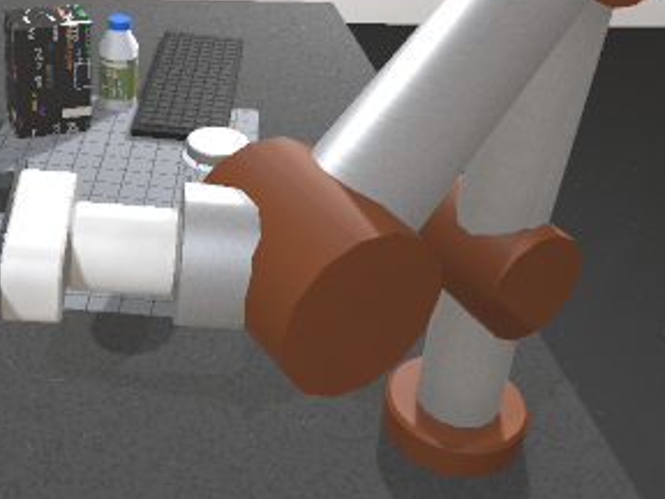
Tell me the distance between the camera and the bottle near 118,65. (in metres) Answer in JSON. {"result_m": 1.40}
Between the box near 47,70 and pixel 137,21, what's closest to the camera? Answer in JSON. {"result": "box near 47,70"}
please estimate depth for the keyboard near 188,86
(in metres) Answer in JSON. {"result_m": 1.49}
At what distance from the camera does pixel 356,70 appear? (in metres) Answer in JSON. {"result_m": 1.65}
how far away is pixel 439,437 from the camera in this shot
(in metres) Answer in JSON. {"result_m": 0.92}
